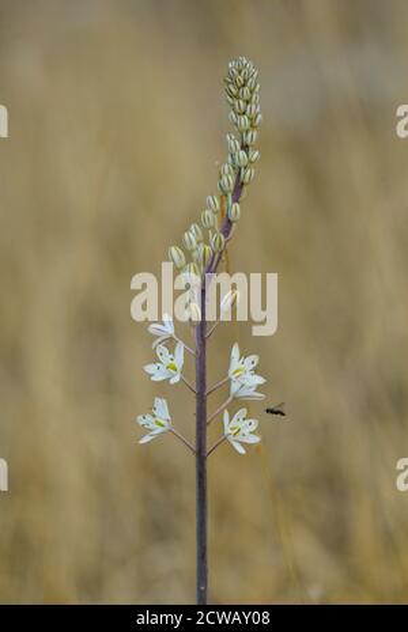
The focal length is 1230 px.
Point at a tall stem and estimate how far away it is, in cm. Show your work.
Location: (201, 449)
Opposite edges: (201, 604), (204, 283)
Size in pixels = sqrt((204 - 201)^2 + (604 - 283)^2) = 321 px
True size ≈ 11.4 cm
Depth = focal length * true size / size in pixels = 1230 * 11.4 / 321 = 43.7 cm
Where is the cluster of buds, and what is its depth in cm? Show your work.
Location: (229, 171)
Opposite edges: (199, 275), (253, 65)
Size in pixels = sqrt((253 - 199)^2 + (275 - 65)^2) = 217 px
True size ≈ 8.1 cm
Depth = focal length * true size / size in pixels = 1230 * 8.1 / 217 = 45.9 cm
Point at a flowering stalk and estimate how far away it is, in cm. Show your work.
Location: (203, 269)
Opposite edges: (199, 604), (240, 57)
Size in pixels = sqrt((240 - 199)^2 + (604 - 57)^2) = 549 px
True size ≈ 20.5 cm
Depth = focal length * true size / size in pixels = 1230 * 20.5 / 549 = 45.9 cm
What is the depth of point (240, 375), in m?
0.483
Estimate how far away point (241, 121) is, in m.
0.455
